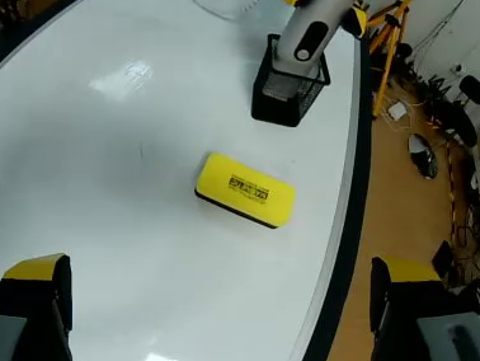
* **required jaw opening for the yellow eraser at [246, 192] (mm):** 52
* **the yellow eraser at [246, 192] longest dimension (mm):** 109
